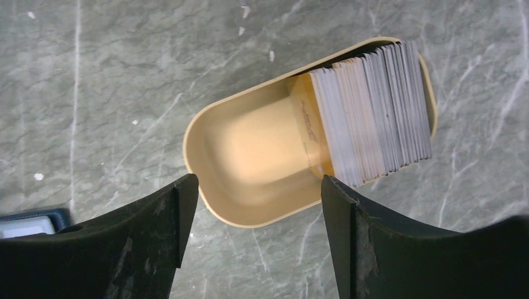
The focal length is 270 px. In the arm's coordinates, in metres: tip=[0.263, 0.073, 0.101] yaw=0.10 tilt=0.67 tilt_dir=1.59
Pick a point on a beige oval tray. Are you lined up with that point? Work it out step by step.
Beige oval tray: at (245, 157)
Where the gripper would land if lowered vertically: (256, 148)
Offset right in the image ≈ -0.010 m
Offset up in the image ≈ -0.008 m
Image right, in the arm's axes = (cos(yaw), sin(yaw)) = (cos(0.10), sin(0.10)) = (0.995, 0.100)
Image up, in the arm's axes = (-sin(yaw), cos(yaw)) = (-0.100, 0.995)
Move = offset right × image right + offset up × image up = -0.010 × (0.995, 0.100) + (-0.008) × (-0.100, 0.995) = (-0.009, -0.009) m
New position = tip + move = (0.263, 0.073) + (-0.009, -0.009) = (0.254, 0.064) m
Length of the move = √((-0.009)² + (-0.009)²) = 0.013 m
Lined up (within 0.02 m)? 0.013 < 0.02, so yes
